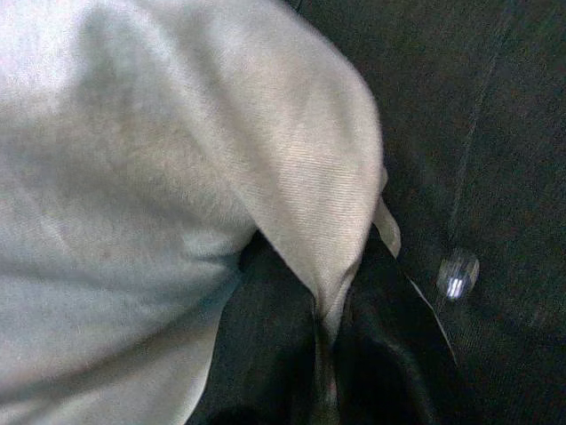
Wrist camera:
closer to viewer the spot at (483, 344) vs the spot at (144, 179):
the spot at (144, 179)
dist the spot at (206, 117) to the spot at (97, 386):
61 mm
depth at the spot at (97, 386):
77 mm
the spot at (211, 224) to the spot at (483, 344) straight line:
91 mm
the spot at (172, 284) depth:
71 mm
